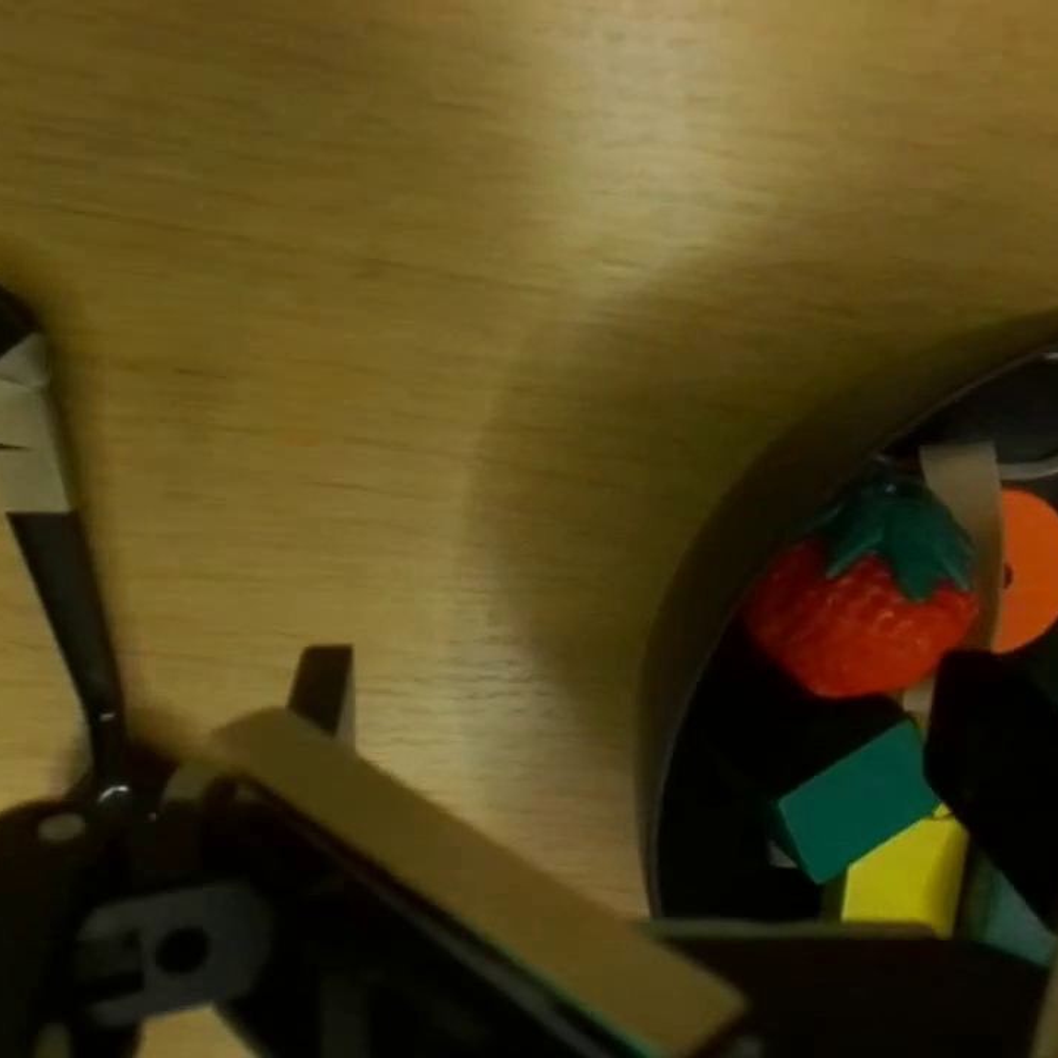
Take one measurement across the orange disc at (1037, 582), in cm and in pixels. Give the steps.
Actual size: about 3.1 cm
Endpoints: (1035, 640), (1042, 499)
Size in the image = sqrt((1042 - 1035)^2 + (640 - 499)^2) = 141 px
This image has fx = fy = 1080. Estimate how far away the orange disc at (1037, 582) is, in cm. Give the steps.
Distance = focal length * actual size / size in the image = 1080 * 3.1 / 141 = 23.7 cm
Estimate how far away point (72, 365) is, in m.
0.206
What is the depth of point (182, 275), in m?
0.202
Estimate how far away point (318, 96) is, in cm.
19.4
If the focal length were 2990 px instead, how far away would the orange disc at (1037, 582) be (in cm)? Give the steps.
Distance = focal length * actual size / size in the image = 2990 * 3.1 / 141 = 65.7 cm
